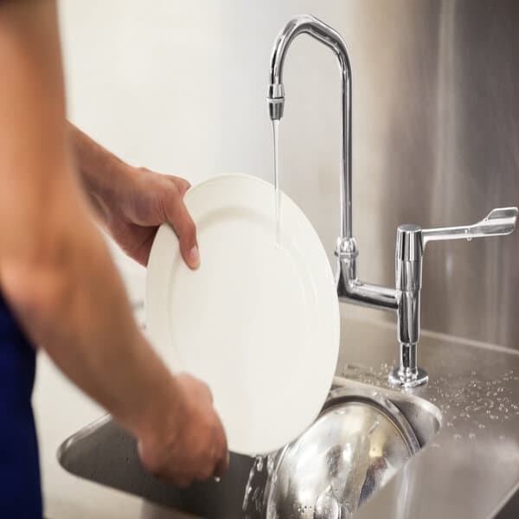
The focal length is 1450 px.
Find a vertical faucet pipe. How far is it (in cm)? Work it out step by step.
Position in the image: (345, 82)
Edges: (297, 16), (352, 236)
Apparent span = sqrt((352 - 297)**2 + (236 - 16)**2) = 227 px
True span ~ 24.4 cm
Depth = focal length * true span / apparent span = 1450 * 24.4 / 227 = 155.9 cm
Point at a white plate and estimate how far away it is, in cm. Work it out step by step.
Position in the image: (247, 310)
Edges: (219, 178), (278, 445)
Apparent span = sqrt((278 - 219)**2 + (445 - 178)**2) = 273 px
True span ~ 29.5 cm
Depth = focal length * true span / apparent span = 1450 * 29.5 / 273 = 156.7 cm
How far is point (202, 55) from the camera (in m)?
1.903
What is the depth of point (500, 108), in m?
1.641
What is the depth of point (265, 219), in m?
1.565
